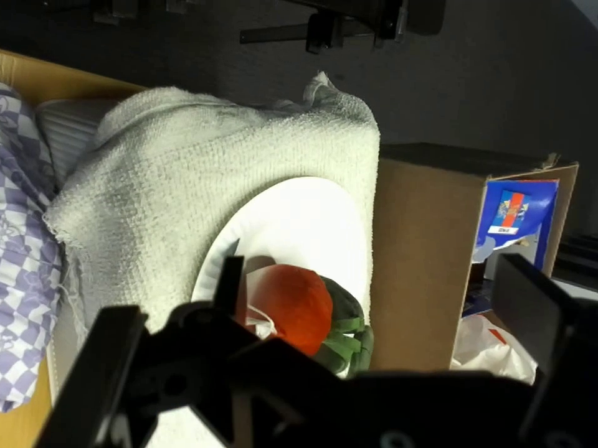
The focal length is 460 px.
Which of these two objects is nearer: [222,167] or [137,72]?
[222,167]

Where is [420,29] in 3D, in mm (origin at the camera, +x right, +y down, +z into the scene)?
(152, -244, 577)

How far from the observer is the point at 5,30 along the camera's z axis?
0.81 meters

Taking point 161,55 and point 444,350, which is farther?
point 161,55

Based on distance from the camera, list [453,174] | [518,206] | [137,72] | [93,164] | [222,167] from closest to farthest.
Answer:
[93,164] → [222,167] → [453,174] → [518,206] → [137,72]

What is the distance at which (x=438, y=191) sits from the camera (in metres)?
0.45

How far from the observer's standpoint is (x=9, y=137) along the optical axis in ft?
0.99

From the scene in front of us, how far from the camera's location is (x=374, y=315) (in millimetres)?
519

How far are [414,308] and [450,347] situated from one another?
0.05 m

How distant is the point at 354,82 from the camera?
152.0cm

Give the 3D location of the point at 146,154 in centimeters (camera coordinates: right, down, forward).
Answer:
(-9.1, -4.2, 27.2)

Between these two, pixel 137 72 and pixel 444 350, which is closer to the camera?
pixel 444 350

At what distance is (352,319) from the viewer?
0.36 meters

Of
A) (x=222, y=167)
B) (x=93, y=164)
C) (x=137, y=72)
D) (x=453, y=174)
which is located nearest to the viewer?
(x=93, y=164)

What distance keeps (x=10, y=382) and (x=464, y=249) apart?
1.268ft

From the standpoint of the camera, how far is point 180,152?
0.29 meters

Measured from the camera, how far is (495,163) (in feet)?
1.82

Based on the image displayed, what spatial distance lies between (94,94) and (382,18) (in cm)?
28.9

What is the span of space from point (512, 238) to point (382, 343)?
0.21 meters

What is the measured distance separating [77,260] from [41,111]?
4.93 inches

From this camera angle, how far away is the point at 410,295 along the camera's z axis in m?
0.48

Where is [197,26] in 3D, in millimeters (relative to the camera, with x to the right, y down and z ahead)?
(-242, -473, 1088)
